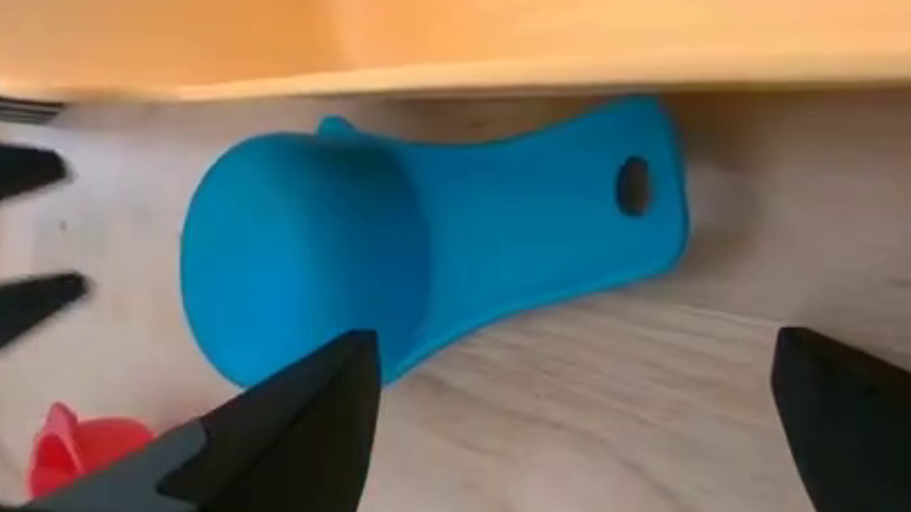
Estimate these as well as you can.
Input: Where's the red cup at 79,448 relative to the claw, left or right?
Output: left
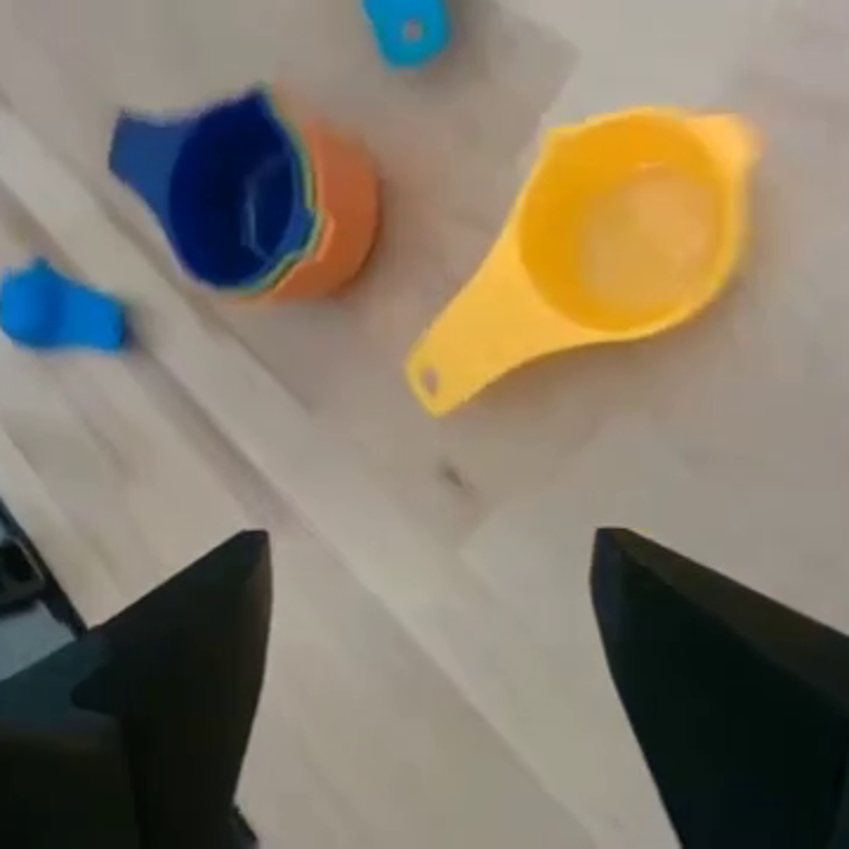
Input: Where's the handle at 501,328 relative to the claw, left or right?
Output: right
